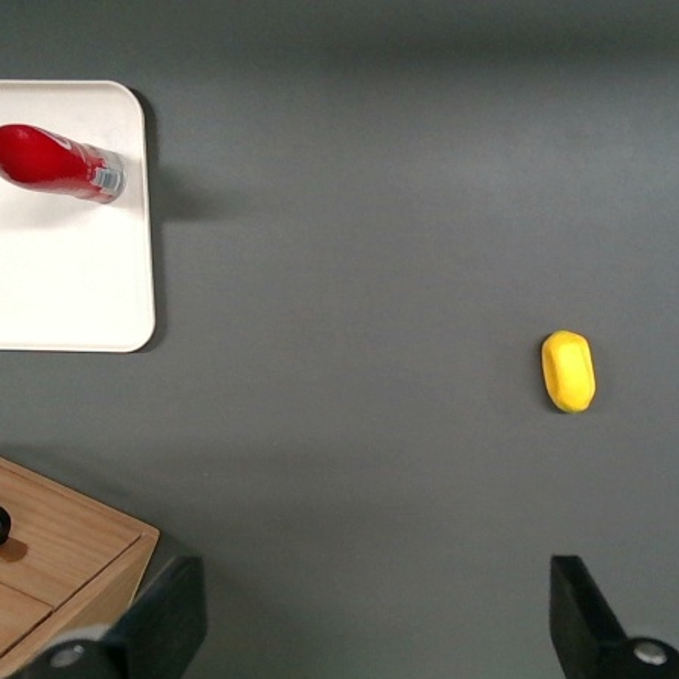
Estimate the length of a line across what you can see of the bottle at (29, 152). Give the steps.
Actual size ≈ 4.8 cm
Edges: (19, 185), (38, 128)
Size in pixels = √((38 − 19)² + (185 − 128)²) = 60 px
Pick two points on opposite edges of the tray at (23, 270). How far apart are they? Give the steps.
Actual size ≈ 27.0 cm
Edges: (33, 81), (33, 349)
Size in pixels = 349 − 81 = 268 px
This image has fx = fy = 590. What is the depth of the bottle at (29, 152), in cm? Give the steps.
Distance = focal length × actual size ÷ size in pixels = 590 × 4.8 ÷ 60 = 47.2 cm
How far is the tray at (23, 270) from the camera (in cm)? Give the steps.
Distance = focal length × actual size ÷ size in pixels = 590 × 27.0 ÷ 268 = 59.4 cm
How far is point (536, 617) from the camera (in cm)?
66.0
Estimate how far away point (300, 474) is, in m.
0.637
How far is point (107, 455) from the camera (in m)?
0.640
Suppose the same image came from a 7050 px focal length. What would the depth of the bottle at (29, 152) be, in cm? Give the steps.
Distance = focal length × actual size ÷ size in pixels = 7050 × 4.8 ÷ 60 = 564.0 cm
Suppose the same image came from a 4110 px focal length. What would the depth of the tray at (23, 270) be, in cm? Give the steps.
Distance = focal length × actual size ÷ size in pixels = 4110 × 27.0 ÷ 268 = 414.1 cm
